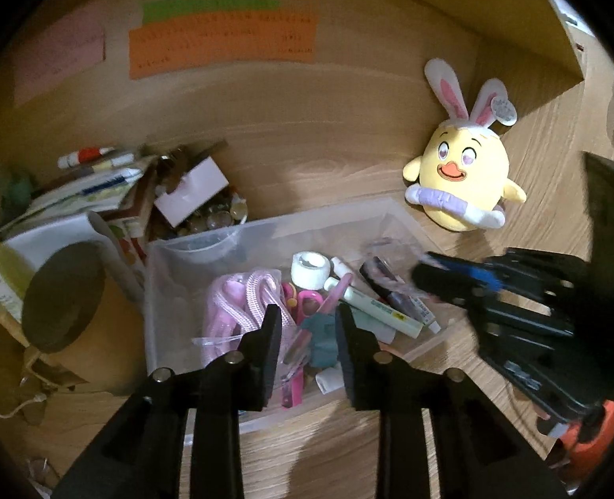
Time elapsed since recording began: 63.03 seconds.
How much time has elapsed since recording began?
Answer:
63.03 seconds have elapsed since recording began.
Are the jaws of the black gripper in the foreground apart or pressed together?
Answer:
The gripper is open, with its jaws apart.
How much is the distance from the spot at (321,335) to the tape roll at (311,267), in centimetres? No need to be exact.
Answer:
The distance of the spot at (321,335) from the tape roll at (311,267) is about 8 centimetres.
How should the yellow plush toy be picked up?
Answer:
Gently, by its soft body.
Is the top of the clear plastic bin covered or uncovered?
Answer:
The top of the bin is uncovered.
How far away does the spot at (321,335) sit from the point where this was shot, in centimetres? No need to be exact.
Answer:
The spot at (321,335) has a depth from the camera of 17 centimetres.
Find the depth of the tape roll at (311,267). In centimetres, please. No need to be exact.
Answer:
From the viewpoint of this photo, the tape roll at (311,267) is 24 centimetres away.
